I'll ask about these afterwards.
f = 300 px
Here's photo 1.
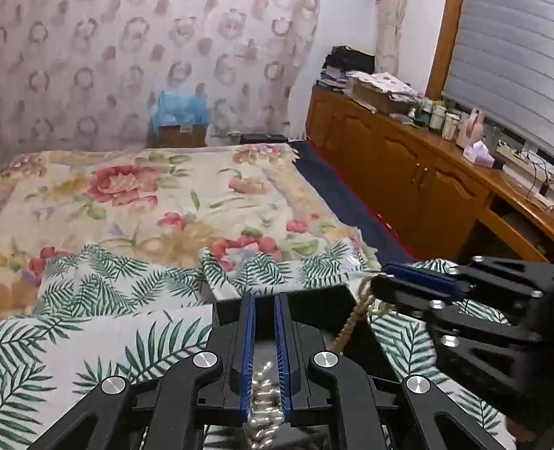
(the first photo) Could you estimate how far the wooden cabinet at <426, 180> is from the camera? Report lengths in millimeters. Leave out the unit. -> 1361
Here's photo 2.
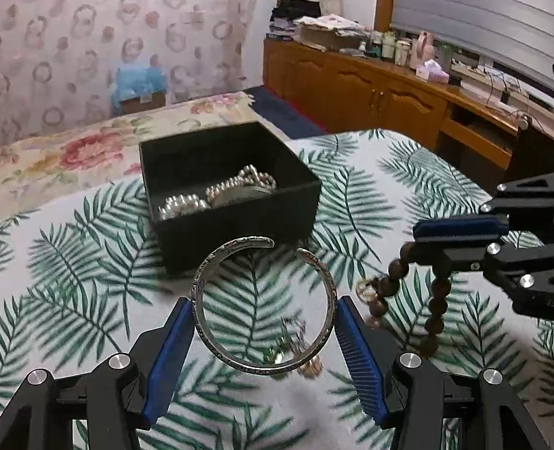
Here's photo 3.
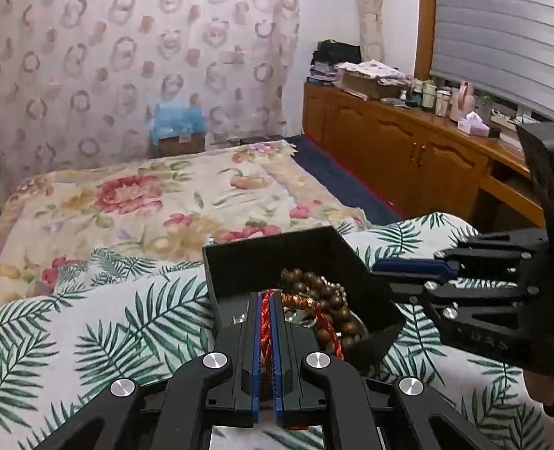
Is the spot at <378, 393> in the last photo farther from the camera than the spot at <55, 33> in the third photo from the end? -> no
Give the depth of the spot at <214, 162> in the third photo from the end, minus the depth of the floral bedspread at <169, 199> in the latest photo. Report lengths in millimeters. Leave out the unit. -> 213
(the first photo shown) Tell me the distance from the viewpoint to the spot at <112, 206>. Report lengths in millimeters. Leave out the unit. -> 856
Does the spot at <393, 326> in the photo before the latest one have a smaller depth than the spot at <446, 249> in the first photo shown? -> yes
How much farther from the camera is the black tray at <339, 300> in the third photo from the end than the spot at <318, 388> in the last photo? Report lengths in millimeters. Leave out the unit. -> 207
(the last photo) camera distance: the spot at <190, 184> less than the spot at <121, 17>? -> yes
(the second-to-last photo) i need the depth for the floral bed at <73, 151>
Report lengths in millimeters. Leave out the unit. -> 933
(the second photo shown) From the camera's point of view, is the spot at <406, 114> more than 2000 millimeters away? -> no
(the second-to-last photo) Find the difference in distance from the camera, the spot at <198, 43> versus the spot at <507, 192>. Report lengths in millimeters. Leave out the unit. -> 1591
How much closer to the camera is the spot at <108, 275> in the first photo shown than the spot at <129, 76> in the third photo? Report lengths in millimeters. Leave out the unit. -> 969
